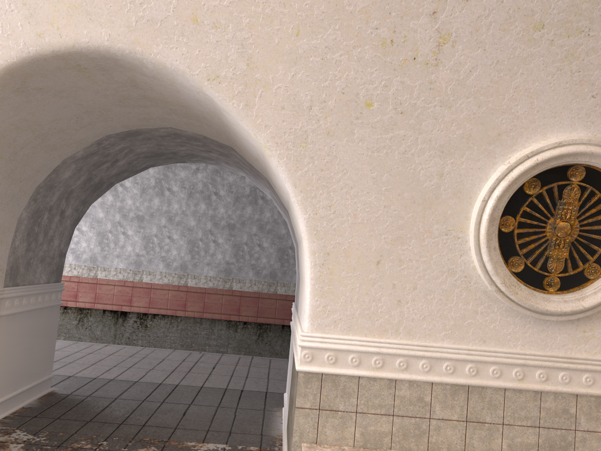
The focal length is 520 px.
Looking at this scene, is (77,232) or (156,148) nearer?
(156,148)

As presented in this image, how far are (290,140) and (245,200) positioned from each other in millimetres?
7939

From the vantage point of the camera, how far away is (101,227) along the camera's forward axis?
11.5 m

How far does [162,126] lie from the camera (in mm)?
4866

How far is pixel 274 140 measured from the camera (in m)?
3.31

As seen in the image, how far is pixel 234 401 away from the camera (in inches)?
241

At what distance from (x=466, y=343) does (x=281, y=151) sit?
181 cm

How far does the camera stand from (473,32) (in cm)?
296

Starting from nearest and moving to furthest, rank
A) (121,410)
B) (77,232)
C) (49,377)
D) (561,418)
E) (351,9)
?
(351,9) < (561,418) < (121,410) < (49,377) < (77,232)

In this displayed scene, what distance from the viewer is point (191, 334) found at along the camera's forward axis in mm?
11624

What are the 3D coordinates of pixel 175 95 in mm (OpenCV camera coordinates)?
(-897, -935, 3745)

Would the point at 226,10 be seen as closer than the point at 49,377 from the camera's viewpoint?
Yes

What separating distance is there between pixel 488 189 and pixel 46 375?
5.09 metres

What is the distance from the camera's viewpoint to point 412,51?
3043 millimetres

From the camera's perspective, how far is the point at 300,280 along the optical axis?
4.61 meters

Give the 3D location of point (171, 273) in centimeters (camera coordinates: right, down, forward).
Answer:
(-287, 107, 1159)

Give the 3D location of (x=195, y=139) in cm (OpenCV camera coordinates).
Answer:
(-105, -86, 520)

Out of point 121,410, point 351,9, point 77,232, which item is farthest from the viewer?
point 77,232

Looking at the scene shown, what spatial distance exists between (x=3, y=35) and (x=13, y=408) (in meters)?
3.73

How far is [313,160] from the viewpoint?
3357mm

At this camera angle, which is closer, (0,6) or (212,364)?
(0,6)

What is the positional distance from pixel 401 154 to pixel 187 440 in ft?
10.6

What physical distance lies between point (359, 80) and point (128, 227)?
9.35 m
